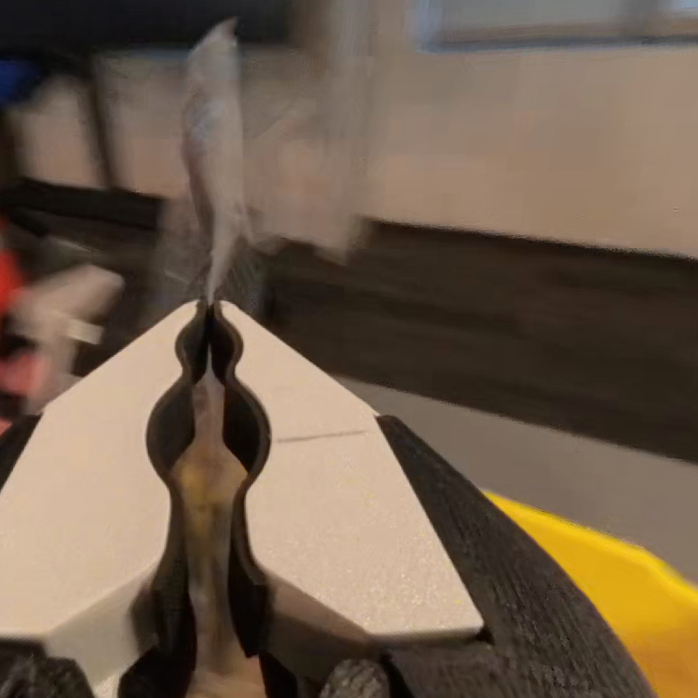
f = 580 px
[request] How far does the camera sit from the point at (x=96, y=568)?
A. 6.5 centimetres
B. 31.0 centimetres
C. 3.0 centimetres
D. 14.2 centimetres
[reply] A.
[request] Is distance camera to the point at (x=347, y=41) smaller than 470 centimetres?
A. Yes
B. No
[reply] A.
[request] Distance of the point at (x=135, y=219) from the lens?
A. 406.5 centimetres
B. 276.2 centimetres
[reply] B.
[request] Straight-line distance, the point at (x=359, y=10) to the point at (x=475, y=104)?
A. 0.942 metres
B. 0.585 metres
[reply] B.
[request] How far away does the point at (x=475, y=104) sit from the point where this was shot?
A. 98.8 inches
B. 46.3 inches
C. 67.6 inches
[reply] A.
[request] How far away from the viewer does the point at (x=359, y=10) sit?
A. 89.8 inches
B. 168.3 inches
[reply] A.
